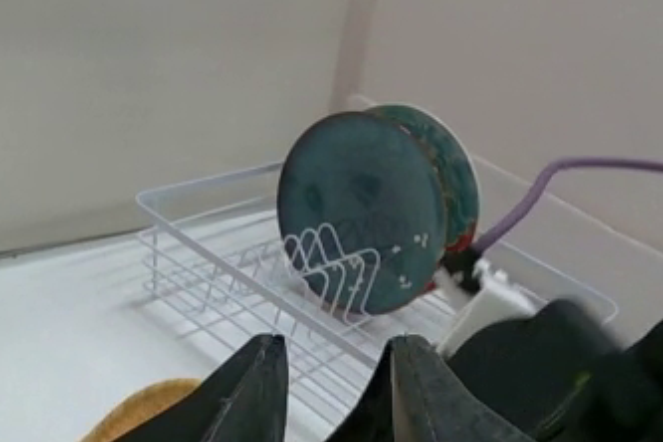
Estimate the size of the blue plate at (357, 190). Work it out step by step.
True span: about 20.6 cm
Edge pixels: (362, 114), (362, 311)
Span in pixels = 311 - 114 = 197 px
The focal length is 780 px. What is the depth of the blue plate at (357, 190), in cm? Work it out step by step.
Distance = focal length * true span / span in pixels = 780 * 20.6 / 197 = 81.6 cm
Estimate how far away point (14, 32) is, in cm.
71.8
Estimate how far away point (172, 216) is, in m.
0.960
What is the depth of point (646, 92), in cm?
83.3
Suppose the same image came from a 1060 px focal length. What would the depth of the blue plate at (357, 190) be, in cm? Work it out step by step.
Distance = focal length * true span / span in pixels = 1060 * 20.6 / 197 = 110.8 cm
